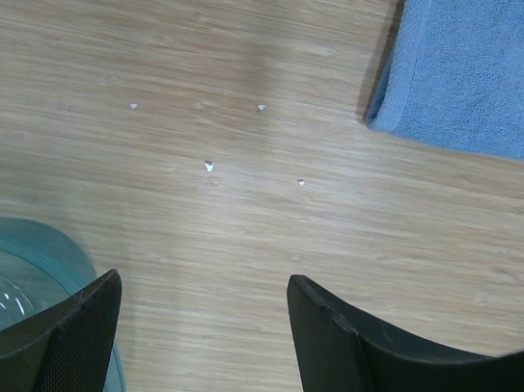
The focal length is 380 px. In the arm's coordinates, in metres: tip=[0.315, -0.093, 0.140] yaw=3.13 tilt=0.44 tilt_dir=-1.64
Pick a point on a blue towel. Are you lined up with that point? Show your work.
Blue towel: pixel (450, 91)
Going straight down, the gripper lands at: (204, 181)
Error right in the image ~ 0.151 m
Error up in the image ~ 0.062 m
Image right, in the arm's axes = (cos(yaw), sin(yaw)) = (cos(3.13), sin(3.13)) = (-1.000, 0.012)
Image up, in the arm's axes = (-sin(yaw), cos(yaw)) = (-0.012, -1.000)
Move = error right * image right + error up * image up = 0.151 * (-1.000, 0.012) + 0.062 * (-0.012, -1.000) = (-0.152, -0.060) m
Goal = tip + move = (0.315, -0.093) + (-0.152, -0.060) = (0.163, -0.153) m
Distance to move = sqrt((-0.152)**2 + (-0.060)**2) = 0.163 m
Lined up (within 0.02 m)? 0.163 >= 0.02, so no
